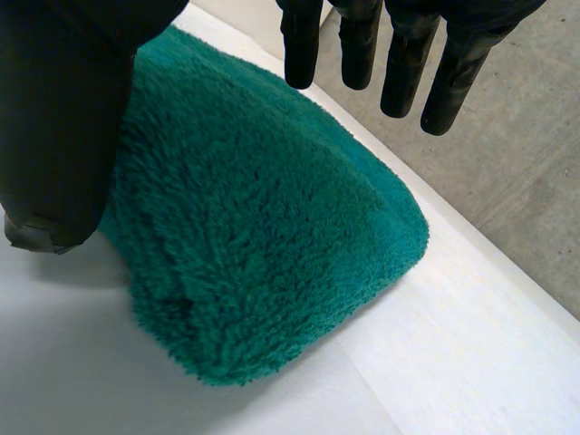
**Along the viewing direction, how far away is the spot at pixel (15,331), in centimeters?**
8.9 centimeters

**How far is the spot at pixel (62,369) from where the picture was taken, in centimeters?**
8.8 centimeters

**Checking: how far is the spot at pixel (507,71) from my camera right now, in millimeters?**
593 millimeters

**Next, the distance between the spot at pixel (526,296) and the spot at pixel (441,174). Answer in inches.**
11.5 inches

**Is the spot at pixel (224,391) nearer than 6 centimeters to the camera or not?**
no

